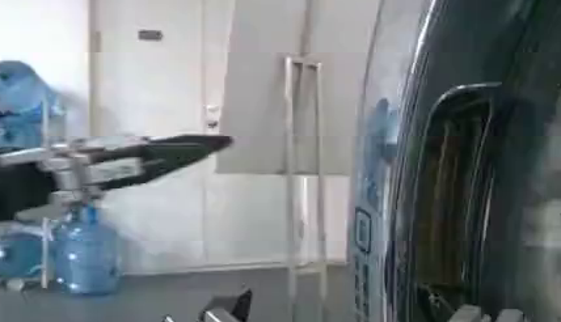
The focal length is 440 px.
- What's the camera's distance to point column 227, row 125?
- 1468 mm, roughly.
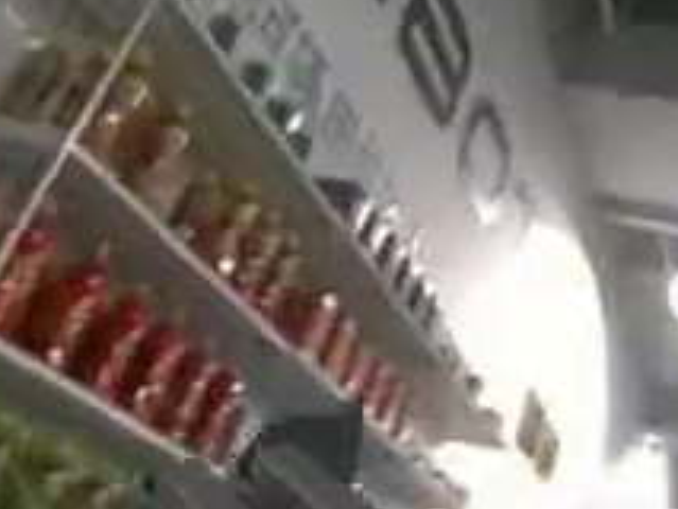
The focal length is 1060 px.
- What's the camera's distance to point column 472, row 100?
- 4168 mm, roughly.
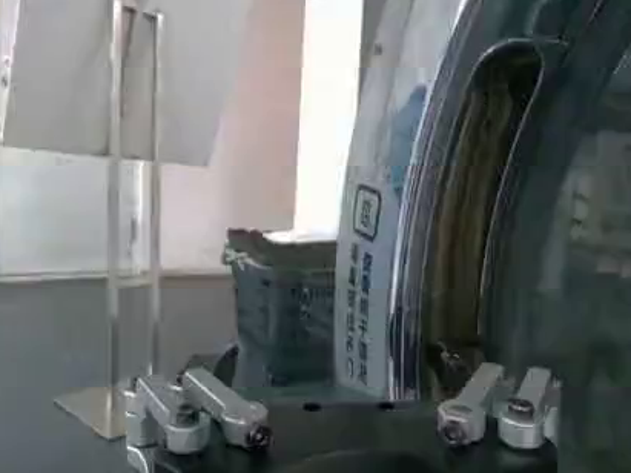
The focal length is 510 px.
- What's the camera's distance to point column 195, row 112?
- 1540 mm, roughly.
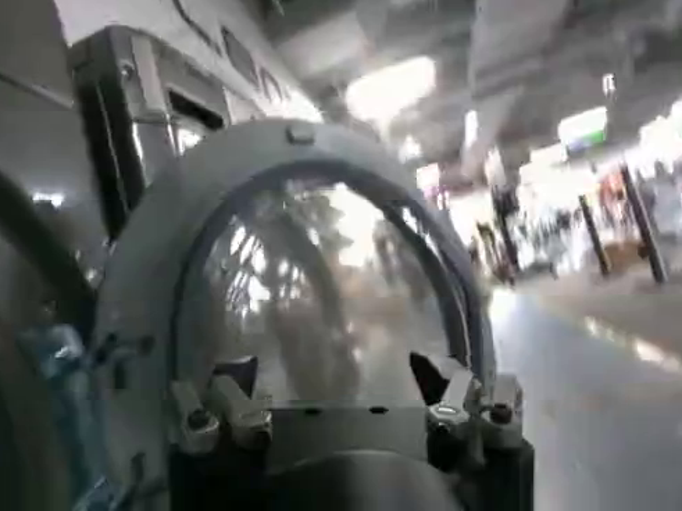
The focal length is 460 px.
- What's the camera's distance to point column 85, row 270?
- 397 mm, roughly.
